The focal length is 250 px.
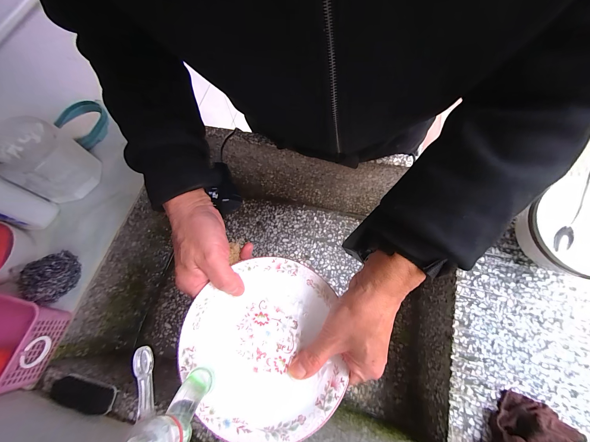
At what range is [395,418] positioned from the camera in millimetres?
478

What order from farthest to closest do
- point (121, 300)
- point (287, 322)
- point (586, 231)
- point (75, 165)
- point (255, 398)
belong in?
point (121, 300), point (75, 165), point (586, 231), point (287, 322), point (255, 398)

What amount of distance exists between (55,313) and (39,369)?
0.238 feet

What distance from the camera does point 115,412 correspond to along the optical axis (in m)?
0.33

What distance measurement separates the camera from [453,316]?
41.0 centimetres

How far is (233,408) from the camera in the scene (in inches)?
9.09

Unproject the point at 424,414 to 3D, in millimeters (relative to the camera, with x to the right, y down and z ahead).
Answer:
(225, 337, 438)

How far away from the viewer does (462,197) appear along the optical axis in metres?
0.20

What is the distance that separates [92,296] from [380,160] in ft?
1.84

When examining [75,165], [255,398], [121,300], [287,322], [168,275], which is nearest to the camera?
[255,398]

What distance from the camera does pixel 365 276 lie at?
25.1 cm

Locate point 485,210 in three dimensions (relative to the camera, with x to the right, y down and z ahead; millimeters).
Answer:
(146, -8, 193)

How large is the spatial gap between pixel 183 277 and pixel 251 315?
0.09 metres

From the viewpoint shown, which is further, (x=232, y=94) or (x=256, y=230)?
(x=256, y=230)

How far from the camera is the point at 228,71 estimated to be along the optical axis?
0.34 metres

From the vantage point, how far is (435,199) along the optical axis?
0.21 meters

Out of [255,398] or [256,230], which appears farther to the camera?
[256,230]

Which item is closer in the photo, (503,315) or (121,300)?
(503,315)

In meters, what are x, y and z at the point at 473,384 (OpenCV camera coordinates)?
(0.270, 0.248, 0.381)

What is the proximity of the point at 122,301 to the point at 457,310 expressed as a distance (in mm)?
613

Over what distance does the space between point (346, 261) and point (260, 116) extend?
382 mm

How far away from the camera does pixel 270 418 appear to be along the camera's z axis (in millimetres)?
233

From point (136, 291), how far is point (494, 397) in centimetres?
66.0
